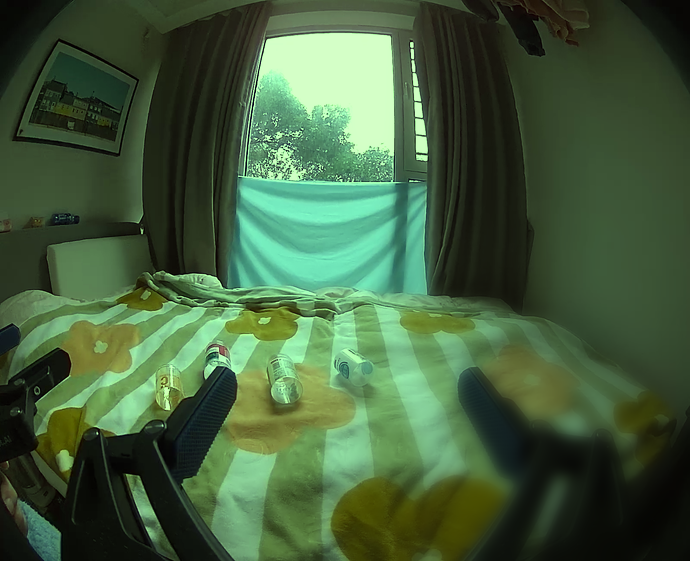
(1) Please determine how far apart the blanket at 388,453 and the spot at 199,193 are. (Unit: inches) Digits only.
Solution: 51.6
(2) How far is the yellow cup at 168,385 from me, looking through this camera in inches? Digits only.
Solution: 14.9
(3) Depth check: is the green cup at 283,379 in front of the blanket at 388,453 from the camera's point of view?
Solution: No.
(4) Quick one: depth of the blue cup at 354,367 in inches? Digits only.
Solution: 20.0
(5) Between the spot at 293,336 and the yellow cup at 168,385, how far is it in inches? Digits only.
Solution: 15.4
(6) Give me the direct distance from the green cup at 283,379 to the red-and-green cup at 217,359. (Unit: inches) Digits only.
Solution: 6.0
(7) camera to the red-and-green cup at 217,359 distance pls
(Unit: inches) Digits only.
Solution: 18.8
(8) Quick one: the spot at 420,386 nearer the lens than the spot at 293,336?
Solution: Yes.
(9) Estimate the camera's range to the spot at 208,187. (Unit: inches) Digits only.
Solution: 42.9
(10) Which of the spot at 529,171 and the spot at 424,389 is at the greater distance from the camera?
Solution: spot at 529,171
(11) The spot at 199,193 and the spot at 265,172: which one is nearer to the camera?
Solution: spot at 199,193
